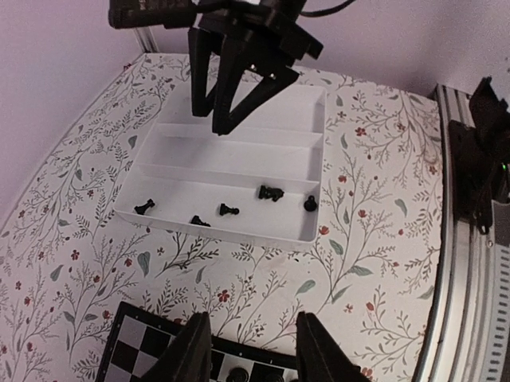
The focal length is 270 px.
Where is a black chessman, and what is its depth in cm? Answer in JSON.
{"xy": [268, 192], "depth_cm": 34.6}
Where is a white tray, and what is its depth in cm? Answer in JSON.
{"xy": [192, 170], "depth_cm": 36.6}
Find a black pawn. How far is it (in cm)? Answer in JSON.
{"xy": [311, 204], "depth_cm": 33.2}
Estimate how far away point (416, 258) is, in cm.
28.6
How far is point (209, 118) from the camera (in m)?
0.443
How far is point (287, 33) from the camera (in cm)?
15.9
